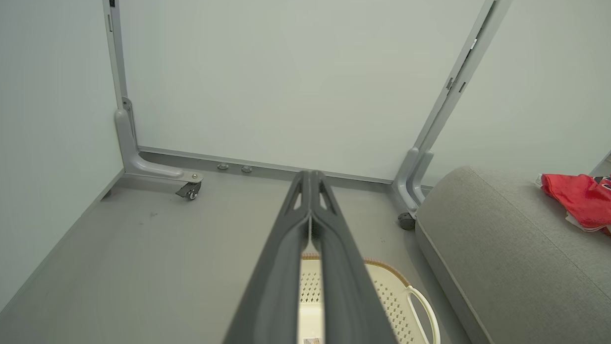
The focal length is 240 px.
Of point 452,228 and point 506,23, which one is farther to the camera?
point 506,23

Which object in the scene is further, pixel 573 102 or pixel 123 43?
pixel 573 102

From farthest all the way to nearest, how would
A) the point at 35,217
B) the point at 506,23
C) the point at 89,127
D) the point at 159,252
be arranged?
the point at 506,23, the point at 159,252, the point at 89,127, the point at 35,217

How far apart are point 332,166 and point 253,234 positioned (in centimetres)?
36.7

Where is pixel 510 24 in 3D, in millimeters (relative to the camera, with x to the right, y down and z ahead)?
(586, -423, 657)

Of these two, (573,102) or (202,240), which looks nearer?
(202,240)

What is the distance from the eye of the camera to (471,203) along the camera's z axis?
1.810ft

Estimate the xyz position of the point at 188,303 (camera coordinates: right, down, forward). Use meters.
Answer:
(-0.236, 0.264, 0.484)

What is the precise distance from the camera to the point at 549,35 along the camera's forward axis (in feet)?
2.24

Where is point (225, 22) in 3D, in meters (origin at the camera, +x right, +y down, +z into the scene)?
(-0.194, -0.366, 0.577)

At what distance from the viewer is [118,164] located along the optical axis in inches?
23.65

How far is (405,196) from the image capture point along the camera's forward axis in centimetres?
86.5

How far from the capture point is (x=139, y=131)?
2.305 feet

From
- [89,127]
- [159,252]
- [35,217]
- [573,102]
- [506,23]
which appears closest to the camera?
[35,217]

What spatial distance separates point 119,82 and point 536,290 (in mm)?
928

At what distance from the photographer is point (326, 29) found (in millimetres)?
617

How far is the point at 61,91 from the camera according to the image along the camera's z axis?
38.4 centimetres

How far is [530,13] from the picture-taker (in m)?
0.64

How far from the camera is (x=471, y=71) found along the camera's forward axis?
0.73 meters

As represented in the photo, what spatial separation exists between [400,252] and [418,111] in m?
0.45

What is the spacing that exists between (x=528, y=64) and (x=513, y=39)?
114mm

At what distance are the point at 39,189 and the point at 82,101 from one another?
0.577ft

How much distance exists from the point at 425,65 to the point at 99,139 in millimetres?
861
